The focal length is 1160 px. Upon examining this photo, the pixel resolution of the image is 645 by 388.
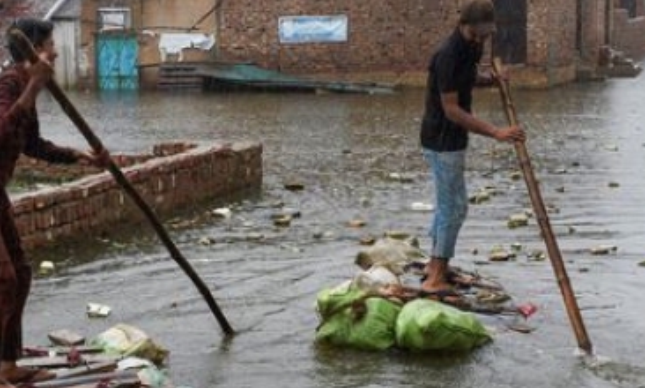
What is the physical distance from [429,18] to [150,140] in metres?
13.6

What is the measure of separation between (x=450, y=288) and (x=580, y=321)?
1149mm

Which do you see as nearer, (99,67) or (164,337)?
(164,337)

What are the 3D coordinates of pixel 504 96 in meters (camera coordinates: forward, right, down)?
(6.51, 1.03, -0.55)

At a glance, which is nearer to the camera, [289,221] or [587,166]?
[289,221]

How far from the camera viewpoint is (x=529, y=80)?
2895 cm

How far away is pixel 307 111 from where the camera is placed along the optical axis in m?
22.7

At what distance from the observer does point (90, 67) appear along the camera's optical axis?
32391 millimetres

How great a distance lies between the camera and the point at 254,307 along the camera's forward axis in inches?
283

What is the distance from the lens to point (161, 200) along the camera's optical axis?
10559 mm

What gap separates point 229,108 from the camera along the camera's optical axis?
24.1 meters

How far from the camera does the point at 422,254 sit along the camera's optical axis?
8169 mm

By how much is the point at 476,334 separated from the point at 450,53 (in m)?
1.65

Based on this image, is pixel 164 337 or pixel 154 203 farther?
pixel 154 203

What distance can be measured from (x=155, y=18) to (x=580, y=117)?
16151 millimetres

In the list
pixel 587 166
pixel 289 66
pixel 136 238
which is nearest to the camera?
pixel 136 238

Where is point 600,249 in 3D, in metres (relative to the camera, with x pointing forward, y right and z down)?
(8.72, 2.09, 0.42)

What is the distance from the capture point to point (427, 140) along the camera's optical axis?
273 inches

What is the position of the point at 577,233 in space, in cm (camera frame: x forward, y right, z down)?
(946, 208, 32)

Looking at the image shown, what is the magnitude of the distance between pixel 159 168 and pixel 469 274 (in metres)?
3.91

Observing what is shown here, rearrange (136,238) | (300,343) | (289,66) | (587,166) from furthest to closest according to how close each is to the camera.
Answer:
(289,66), (587,166), (136,238), (300,343)

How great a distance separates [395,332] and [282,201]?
17.3ft

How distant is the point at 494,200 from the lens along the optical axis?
11.2 meters
